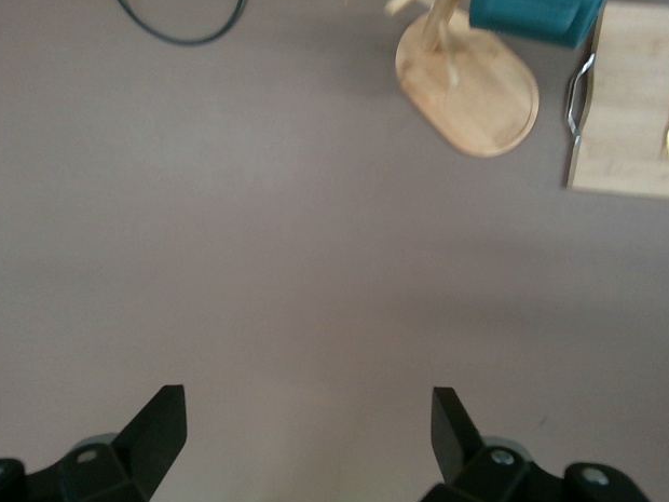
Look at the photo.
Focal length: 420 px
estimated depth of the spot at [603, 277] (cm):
61
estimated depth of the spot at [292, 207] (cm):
62
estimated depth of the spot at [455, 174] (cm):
60
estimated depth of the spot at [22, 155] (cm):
64
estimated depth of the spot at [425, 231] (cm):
62
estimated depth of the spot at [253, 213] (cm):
63
